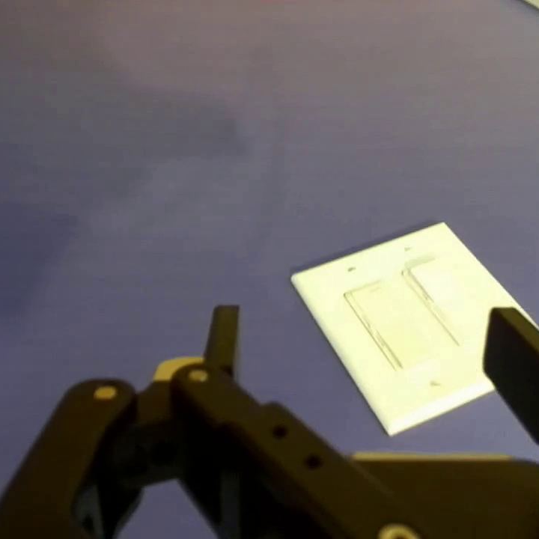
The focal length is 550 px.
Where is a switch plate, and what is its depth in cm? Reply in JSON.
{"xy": [410, 318], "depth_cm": 35.1}
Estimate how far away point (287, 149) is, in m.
0.456
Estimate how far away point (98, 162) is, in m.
0.443
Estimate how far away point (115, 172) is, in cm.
43.6
